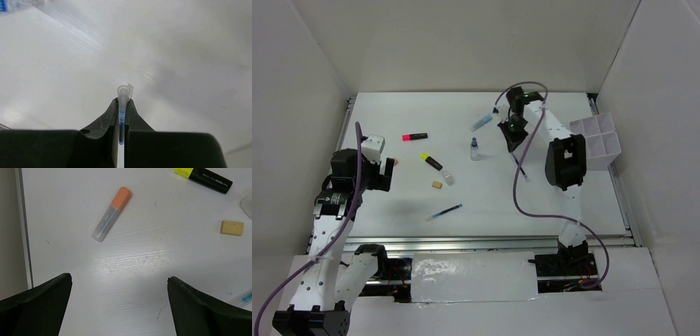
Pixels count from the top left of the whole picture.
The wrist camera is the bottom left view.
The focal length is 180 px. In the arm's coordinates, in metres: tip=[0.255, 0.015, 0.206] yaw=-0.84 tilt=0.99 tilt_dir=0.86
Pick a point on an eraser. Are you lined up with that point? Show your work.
Eraser: at (231, 227)
Where the gripper would land if it went straight down: (142, 277)
Error right in the image ~ 0.157 m
Error up in the image ~ 0.085 m
Image right, in the arm's axes = (cos(yaw), sin(yaw)) = (cos(-0.84), sin(-0.84)) = (0.667, -0.745)
Image up, in the arm's axes = (-sin(yaw), cos(yaw)) = (0.745, 0.667)
Move = error right * image right + error up * image up = 0.157 * (0.667, -0.745) + 0.085 * (0.745, 0.667) = (0.168, -0.060) m
Goal = tip + move = (0.255, 0.015) + (0.168, -0.060) = (0.423, -0.045) m
Length of the move = sqrt(0.168**2 + (-0.060)**2) = 0.178 m
Lined up (within 0.02 m)? 0.178 >= 0.02, so no
